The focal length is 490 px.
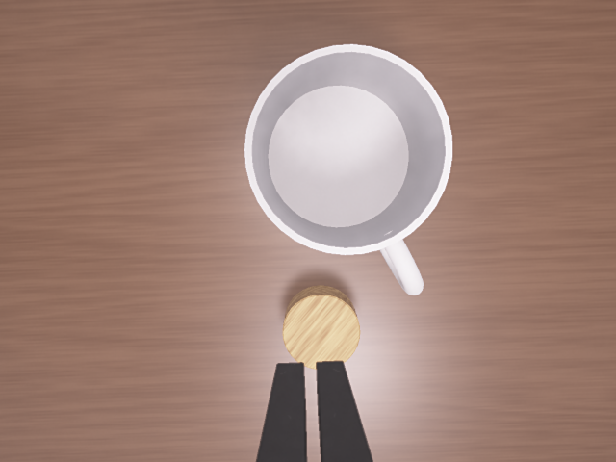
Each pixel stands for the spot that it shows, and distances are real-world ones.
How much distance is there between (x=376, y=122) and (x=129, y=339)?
8.17 inches

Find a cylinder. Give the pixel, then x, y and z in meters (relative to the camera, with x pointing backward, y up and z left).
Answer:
[320,326], at (-0.287, -0.056, -0.008)

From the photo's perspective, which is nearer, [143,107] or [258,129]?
[258,129]

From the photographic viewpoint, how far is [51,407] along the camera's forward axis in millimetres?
321

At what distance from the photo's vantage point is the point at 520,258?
1.005 feet

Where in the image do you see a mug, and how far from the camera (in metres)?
[350,153], 0.295 metres

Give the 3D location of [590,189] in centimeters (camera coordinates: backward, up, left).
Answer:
(-30.1, 2.6, -17.4)

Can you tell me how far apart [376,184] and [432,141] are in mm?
67

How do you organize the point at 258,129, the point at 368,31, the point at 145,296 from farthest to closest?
the point at 145,296, the point at 368,31, the point at 258,129

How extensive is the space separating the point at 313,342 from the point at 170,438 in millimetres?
123

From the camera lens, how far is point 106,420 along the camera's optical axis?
1.055ft

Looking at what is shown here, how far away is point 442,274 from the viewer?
308 mm

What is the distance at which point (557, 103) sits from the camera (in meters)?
0.29

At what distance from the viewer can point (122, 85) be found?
296 millimetres

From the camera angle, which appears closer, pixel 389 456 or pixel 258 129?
pixel 258 129

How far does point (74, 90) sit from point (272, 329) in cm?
19.1

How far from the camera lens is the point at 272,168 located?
297mm

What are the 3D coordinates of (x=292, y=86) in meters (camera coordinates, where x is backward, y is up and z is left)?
(-0.242, 0.072, 0.008)

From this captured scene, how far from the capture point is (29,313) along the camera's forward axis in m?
0.31
